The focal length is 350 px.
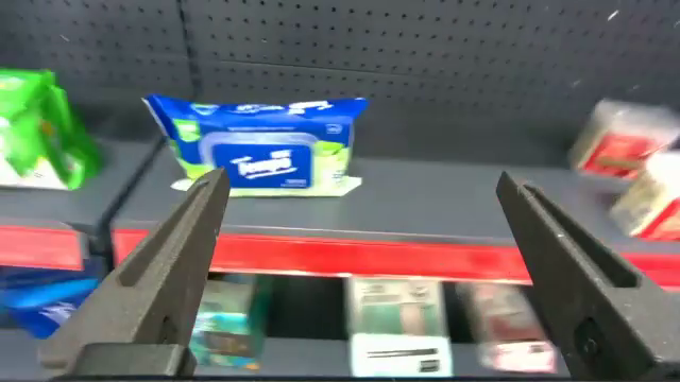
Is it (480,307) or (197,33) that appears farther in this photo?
(480,307)

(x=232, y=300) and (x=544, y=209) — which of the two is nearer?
(x=544, y=209)

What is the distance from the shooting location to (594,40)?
51.9 cm

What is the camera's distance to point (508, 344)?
0.660 m

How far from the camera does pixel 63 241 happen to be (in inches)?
12.83

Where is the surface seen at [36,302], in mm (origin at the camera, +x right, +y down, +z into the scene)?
(-524, 184, 600)

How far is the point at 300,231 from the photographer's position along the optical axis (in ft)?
1.129

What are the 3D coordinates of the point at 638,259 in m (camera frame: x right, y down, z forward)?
(0.310, 0.065, 0.359)

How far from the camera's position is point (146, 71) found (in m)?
0.533

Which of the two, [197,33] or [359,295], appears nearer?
[197,33]

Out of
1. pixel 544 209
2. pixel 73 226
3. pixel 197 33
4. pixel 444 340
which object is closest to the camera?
pixel 544 209

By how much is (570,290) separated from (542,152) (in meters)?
0.482

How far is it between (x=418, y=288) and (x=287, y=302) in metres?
0.263

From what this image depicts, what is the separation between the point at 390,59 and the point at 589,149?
29.7 centimetres

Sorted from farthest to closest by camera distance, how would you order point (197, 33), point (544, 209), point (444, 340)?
point (444, 340)
point (197, 33)
point (544, 209)

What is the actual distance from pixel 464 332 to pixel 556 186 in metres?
0.399

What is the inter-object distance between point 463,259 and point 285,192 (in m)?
0.195

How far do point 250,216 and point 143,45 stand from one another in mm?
353

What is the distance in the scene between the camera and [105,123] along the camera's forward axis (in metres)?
0.463

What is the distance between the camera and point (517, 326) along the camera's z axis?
68.7cm

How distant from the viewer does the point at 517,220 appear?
113 mm

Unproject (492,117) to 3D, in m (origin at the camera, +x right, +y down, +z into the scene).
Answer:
(0.249, -0.129, 0.563)

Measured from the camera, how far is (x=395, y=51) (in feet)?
1.718
